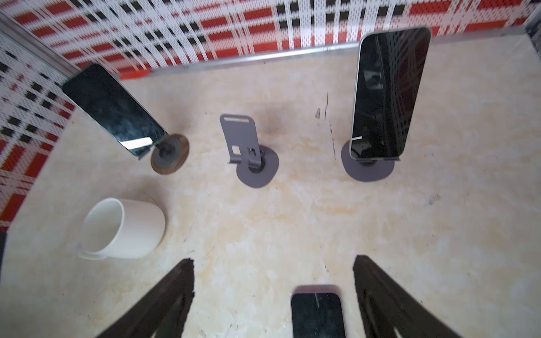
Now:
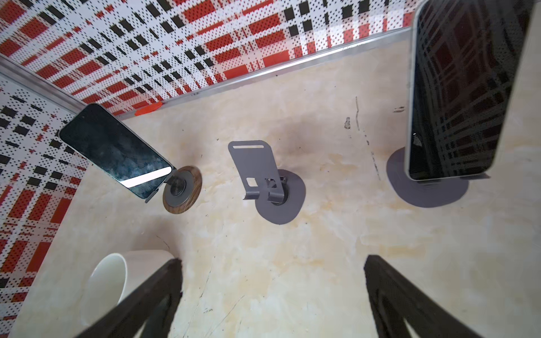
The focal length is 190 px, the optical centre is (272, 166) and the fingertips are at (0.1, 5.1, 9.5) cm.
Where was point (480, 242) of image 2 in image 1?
[393, 206]
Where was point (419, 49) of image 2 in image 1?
[364, 64]
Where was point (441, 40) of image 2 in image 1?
[379, 60]
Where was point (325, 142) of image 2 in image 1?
[299, 126]
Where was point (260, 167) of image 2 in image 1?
[244, 138]
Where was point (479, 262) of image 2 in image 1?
[390, 219]
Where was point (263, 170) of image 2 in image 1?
[246, 141]
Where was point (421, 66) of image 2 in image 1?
[366, 77]
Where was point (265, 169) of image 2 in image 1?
[248, 141]
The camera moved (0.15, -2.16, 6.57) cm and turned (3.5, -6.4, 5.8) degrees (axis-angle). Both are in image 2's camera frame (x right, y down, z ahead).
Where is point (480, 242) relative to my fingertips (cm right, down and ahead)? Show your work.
In image 1: (393, 206)
Lens distortion: small
Without the rotation = (393, 206) rotated by (-3.5, 6.4, -5.8) degrees = (432, 207)
Shift in x = 432 − 480 = -48 px
Pixels from centre = 432 − 272 = 160 px
Depth = (focal length × move right − pixels from centre × move ahead) / shift = (190 × 0.15 − 160 × 6.57) / (-48) = (28.5 − 1051.2) / (-48) = -1022.7 / (-48) = 21.3 cm
Right of the camera ≈ 23.5 cm
Down from the camera ≈ 8.0 cm
From the fingertips = (right, down, depth) − fingertips = (23.5, 8.0, 21.3) − (0.1, 5.1, 9.5) = (23.4, 2.9, 11.8) cm
Would the fingertips close on that exact spot? no
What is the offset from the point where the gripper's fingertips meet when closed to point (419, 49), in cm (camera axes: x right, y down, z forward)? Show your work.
In image 1: (364, 64)
Lens distortion: small
Without the rotation = (364, 64) rotated by (-3.5, 6.4, -5.8) degrees = (377, 63)
Shift in x = 377 − 419 = -42 px
Pixels from centre = 377 − 272 = 105 px
Depth = (focal length × move right − pixels from centre × move ahead) / shift = (190 × 0.15 − 105 × 6.57) / (-42) = (28.5 − 689.85) / (-42) = -661.35 / (-42) = 15.7 cm
Right of the camera ≈ 12.3 cm
Down from the camera ≈ -9.0 cm
From the fingertips = (right, down, depth) − fingertips = (12.3, -9.0, 15.7) − (0.1, 5.1, 9.5) = (12.2, -14.1, 6.2) cm
Would the fingertips close on that exact spot? no
